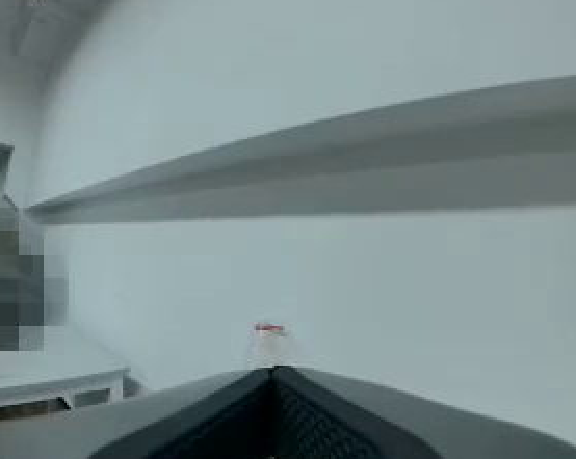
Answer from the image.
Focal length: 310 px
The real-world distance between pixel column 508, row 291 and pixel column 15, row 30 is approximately 4.41 meters.
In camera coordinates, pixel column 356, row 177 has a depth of 0.68 meters.
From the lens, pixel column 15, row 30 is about 2.35 meters away.
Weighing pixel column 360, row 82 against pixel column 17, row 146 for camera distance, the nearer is pixel column 360, row 82.
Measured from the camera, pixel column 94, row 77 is 1.54 meters away.
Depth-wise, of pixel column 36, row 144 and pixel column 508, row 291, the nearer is pixel column 508, row 291.
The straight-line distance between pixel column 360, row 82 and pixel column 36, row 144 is 3.46 meters.
